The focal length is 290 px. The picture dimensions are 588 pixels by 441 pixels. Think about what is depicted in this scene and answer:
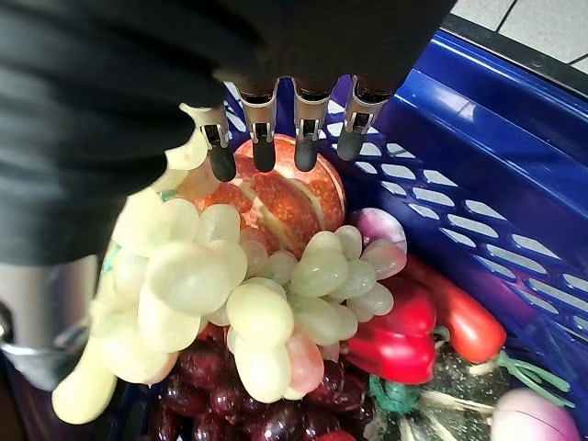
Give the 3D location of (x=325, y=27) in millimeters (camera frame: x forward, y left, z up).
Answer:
(62, -10, 44)

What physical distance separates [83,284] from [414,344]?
0.233 meters

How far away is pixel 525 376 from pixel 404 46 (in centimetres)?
31.4

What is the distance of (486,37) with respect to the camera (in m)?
0.131

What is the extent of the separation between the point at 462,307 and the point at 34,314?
11.71 inches

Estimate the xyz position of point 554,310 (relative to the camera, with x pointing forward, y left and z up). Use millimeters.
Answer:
(200, -190, -53)

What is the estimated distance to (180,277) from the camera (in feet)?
0.374

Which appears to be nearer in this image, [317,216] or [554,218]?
[554,218]

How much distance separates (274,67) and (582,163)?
148mm

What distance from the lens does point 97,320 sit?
0.149 meters

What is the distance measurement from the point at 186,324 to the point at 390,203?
0.205 meters

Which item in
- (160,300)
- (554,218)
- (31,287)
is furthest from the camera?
(554,218)

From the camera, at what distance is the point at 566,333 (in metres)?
0.207

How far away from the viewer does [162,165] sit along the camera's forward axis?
0.070 meters

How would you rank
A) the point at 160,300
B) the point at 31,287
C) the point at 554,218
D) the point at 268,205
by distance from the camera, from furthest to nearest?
the point at 268,205 → the point at 554,218 → the point at 160,300 → the point at 31,287

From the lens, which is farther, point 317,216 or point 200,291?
point 317,216

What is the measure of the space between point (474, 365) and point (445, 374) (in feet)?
0.091

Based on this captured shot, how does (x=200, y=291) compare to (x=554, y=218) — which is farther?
(x=554, y=218)

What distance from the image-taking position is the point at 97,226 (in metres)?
0.064

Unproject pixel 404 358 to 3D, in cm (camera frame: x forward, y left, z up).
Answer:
(22.8, -9.8, -9.8)

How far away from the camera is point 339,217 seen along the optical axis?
0.242 metres

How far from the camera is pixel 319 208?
0.767 ft

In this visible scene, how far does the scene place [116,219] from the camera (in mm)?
69
